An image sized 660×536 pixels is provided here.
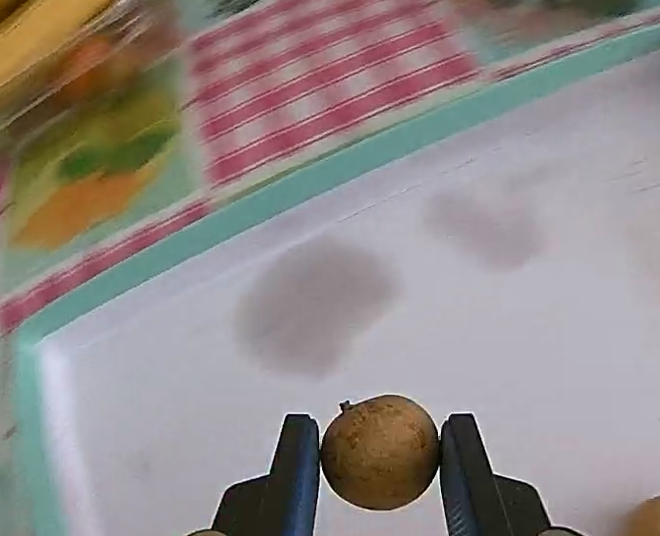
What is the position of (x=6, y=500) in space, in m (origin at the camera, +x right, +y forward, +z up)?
(-0.142, 0.220, -0.099)

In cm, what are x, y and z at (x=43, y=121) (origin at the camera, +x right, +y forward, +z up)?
(-16.6, 31.4, 8.4)

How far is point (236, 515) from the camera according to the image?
88 mm

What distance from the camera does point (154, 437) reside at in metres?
0.208

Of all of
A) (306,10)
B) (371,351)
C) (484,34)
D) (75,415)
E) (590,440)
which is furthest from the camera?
(306,10)

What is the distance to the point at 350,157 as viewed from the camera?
20.4cm

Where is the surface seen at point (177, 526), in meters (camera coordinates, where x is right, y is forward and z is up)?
(-0.054, 0.191, -0.089)

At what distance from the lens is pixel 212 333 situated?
219 millimetres

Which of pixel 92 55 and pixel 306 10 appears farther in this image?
pixel 306 10

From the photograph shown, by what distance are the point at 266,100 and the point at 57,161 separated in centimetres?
12.2

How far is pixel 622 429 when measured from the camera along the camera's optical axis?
0.539ft

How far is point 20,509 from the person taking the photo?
0.216 metres

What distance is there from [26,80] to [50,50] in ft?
0.064

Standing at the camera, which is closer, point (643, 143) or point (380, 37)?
point (643, 143)

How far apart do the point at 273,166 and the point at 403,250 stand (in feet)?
0.222

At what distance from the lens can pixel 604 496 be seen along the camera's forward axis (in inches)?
6.20

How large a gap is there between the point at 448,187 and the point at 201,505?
0.469 ft

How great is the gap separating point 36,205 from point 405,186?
18.8cm

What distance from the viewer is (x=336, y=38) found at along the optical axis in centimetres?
27.0

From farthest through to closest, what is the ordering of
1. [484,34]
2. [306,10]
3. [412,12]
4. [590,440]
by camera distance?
[306,10] > [412,12] > [484,34] > [590,440]

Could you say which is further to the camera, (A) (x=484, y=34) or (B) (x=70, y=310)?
(A) (x=484, y=34)

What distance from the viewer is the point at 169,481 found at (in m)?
0.199

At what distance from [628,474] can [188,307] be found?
0.166 metres
